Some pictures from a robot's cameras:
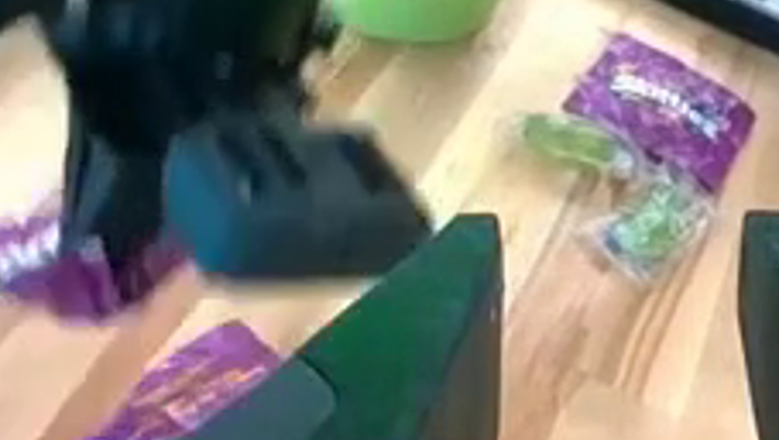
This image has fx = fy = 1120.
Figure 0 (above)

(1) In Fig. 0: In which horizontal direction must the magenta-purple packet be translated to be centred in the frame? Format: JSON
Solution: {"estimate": "left"}
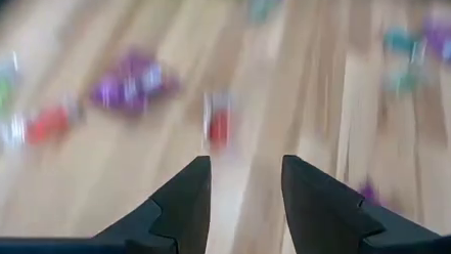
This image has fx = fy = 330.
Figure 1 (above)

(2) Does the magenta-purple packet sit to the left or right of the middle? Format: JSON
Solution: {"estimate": "left"}
